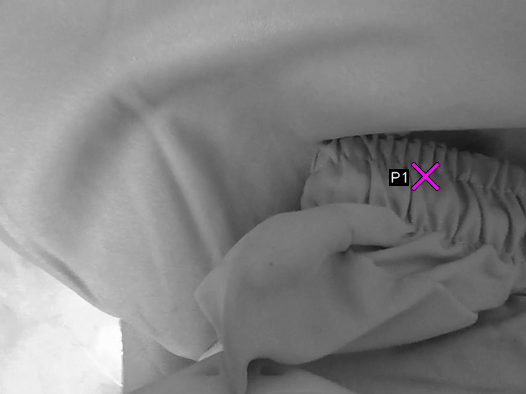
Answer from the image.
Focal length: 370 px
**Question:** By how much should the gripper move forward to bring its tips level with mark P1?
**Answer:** Around 1.1 in.

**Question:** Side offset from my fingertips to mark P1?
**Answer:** 2.0 in right.

